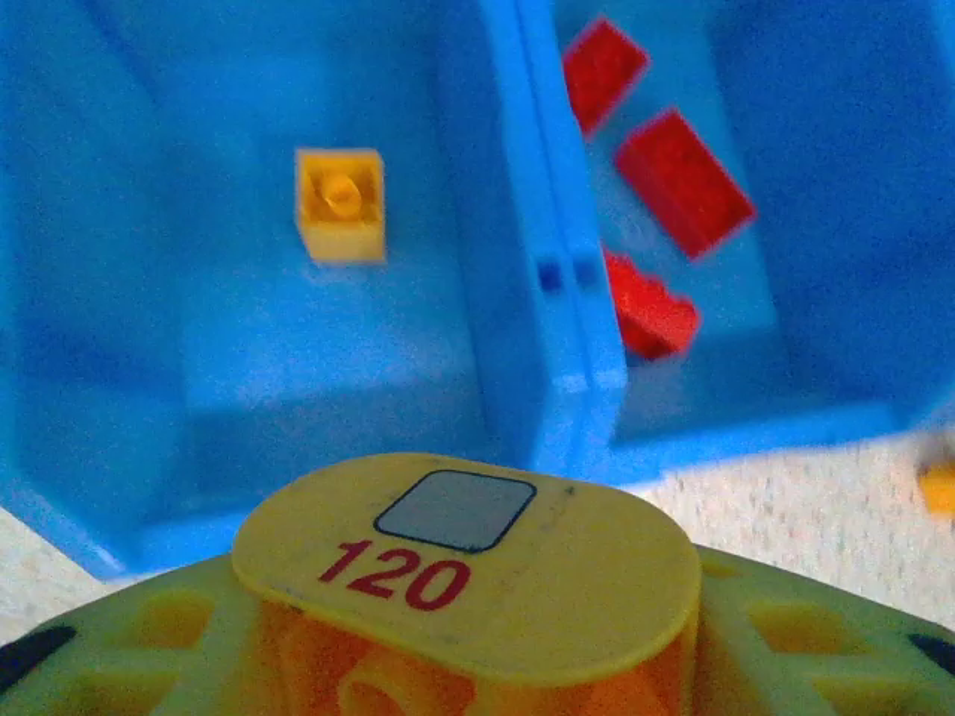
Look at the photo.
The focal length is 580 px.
In the real world, how long is the yellow lego at (339, 182)? Tell me briefly. -> Measured along its longest side, the yellow lego at (339, 182) is about 0.048 m.
In the real world, how long is the red lego at (667, 164)? Tell me briefly. -> Measured along its longest side, the red lego at (667, 164) is about 0.066 m.
How wide do my fingers need to spread to hold the yellow lego at (339, 182)? Tell me briefly. -> Measured across, the yellow lego at (339, 182) comes to 0.032 m.
